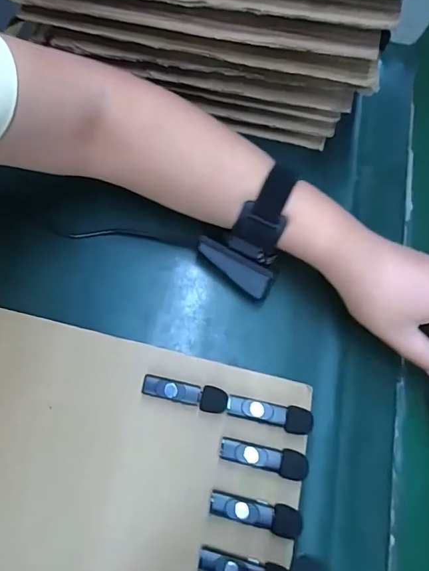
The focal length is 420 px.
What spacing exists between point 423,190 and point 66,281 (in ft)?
1.33

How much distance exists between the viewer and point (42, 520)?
1.115ft

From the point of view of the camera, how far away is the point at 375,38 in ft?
0.96

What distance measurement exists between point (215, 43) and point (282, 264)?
0.19 meters

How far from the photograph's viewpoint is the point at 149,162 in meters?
0.28

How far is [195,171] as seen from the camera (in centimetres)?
28.5

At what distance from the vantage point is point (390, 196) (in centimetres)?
42.2

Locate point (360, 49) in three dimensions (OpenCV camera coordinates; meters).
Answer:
(0.108, -0.177, 0.301)

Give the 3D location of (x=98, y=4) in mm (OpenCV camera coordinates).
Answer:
(-91, -220, 299)

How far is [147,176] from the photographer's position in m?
0.29

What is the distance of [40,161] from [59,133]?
1.17 inches

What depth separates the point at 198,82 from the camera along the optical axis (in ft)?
1.17

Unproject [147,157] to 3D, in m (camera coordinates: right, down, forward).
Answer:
(-0.047, -0.090, 0.280)

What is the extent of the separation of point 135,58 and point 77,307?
22.1 cm

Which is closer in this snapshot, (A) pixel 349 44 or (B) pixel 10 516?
(A) pixel 349 44

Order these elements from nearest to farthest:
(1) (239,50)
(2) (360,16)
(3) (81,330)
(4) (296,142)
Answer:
(2) (360,16) < (1) (239,50) < (3) (81,330) < (4) (296,142)

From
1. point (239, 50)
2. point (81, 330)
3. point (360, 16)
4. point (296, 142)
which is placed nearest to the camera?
point (360, 16)

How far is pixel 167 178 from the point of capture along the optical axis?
0.29 metres

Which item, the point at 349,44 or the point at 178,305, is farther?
the point at 178,305

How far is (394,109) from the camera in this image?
0.43 meters

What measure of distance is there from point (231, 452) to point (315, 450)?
0.228ft

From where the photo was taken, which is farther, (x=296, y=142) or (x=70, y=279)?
(x=296, y=142)
